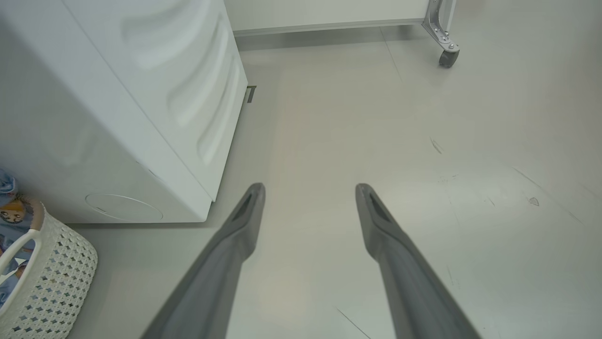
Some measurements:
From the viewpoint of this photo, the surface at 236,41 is 99.1cm away.
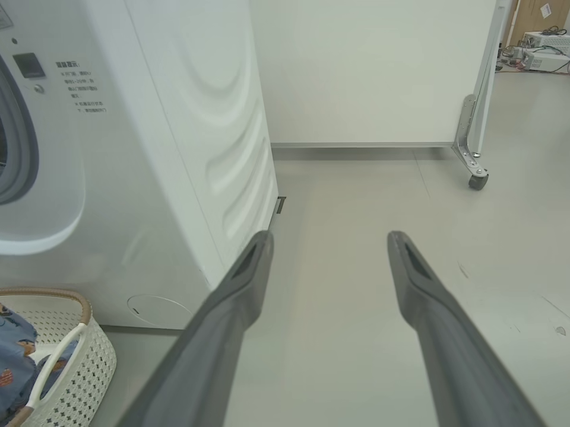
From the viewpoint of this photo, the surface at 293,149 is 129.2cm away.
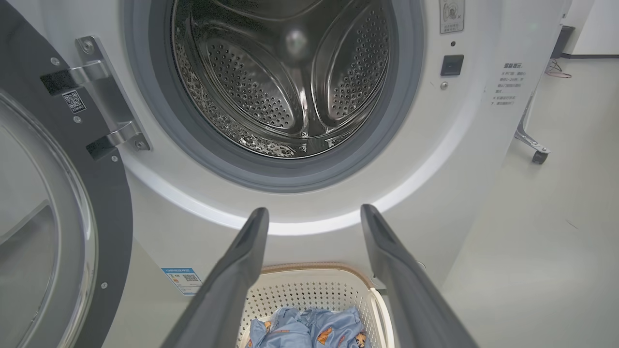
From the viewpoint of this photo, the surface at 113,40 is 24.4cm away.
